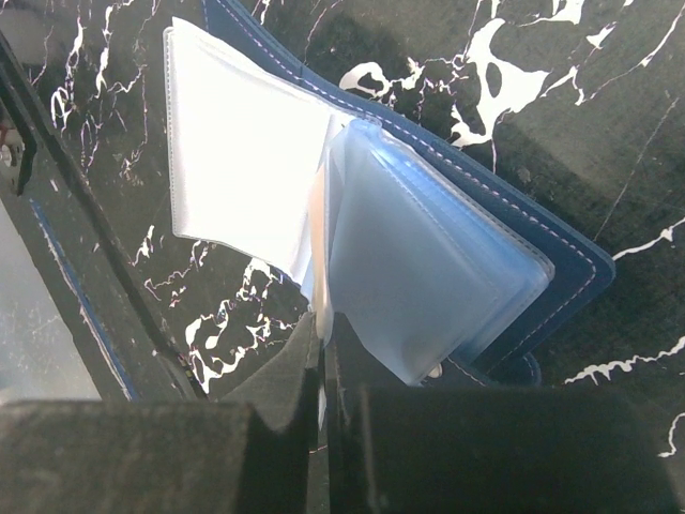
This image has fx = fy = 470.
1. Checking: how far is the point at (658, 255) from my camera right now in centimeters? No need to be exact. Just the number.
13
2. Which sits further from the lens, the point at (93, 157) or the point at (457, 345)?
point at (93, 157)
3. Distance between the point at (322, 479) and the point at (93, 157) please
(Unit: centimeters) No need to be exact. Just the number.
30
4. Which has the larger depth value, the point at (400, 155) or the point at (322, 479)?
point at (400, 155)
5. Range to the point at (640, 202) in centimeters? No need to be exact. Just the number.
13
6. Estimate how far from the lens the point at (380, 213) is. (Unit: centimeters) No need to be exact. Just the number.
13
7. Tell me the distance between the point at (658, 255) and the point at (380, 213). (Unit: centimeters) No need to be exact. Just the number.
8
